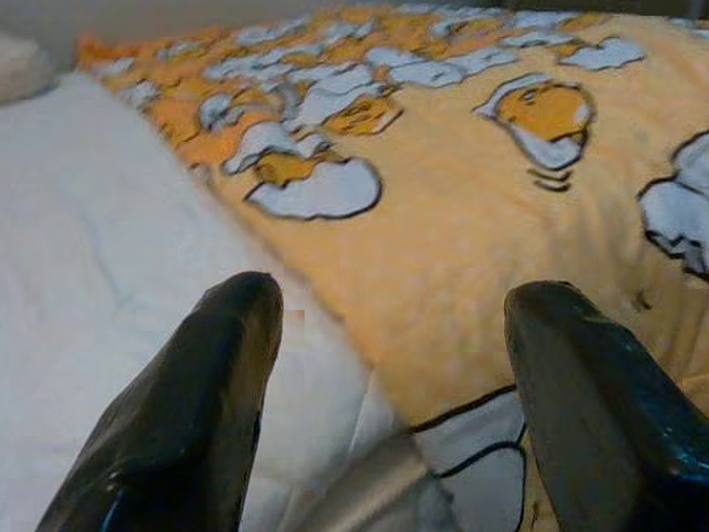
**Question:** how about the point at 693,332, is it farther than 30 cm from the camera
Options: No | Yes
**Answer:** Yes

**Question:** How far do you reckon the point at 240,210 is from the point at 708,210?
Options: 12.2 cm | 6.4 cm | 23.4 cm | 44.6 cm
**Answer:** 44.6 cm

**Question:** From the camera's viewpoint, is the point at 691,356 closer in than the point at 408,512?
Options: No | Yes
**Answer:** No

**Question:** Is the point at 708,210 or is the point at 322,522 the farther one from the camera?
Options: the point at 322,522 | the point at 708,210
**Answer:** the point at 708,210

